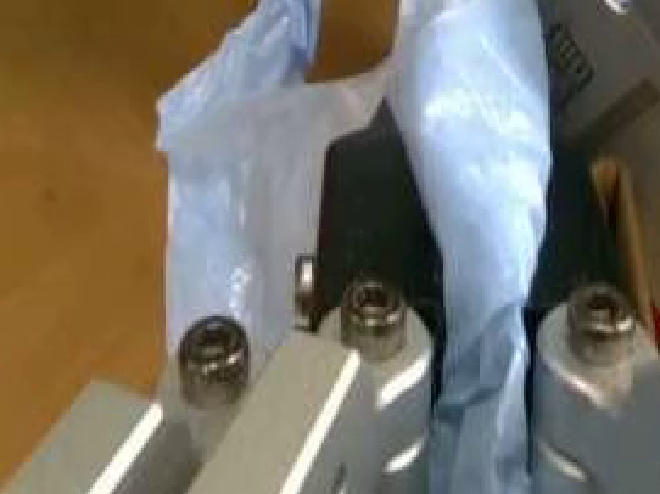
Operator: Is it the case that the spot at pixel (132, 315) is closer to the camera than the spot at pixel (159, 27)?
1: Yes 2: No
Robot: 1
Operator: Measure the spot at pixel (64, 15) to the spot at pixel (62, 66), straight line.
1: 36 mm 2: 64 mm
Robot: 2
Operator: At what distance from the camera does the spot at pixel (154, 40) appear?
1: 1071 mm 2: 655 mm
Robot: 1
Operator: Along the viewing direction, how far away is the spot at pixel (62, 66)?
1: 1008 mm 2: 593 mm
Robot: 1
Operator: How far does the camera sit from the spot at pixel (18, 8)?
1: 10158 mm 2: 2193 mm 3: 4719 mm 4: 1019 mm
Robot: 4
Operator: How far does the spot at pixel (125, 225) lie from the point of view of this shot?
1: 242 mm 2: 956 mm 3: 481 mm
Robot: 2
